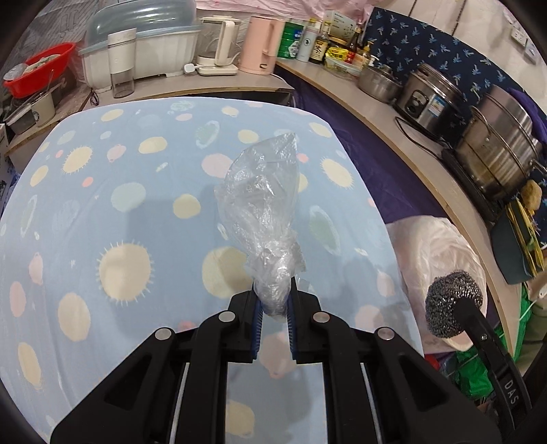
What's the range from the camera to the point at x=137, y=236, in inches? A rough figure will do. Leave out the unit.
7
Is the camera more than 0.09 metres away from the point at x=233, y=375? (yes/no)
Yes
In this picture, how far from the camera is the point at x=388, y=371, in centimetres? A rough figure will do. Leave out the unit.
4
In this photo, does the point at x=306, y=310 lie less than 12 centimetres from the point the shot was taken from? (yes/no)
Yes
